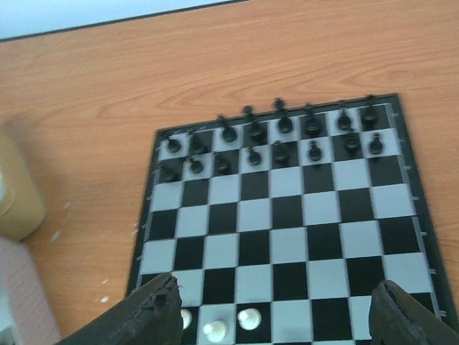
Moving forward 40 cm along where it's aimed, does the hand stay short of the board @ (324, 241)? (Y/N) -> N
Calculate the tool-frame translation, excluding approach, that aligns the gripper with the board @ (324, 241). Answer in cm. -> right: 4.0; down: 12.1
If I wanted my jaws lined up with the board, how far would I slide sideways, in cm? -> right: 4.0
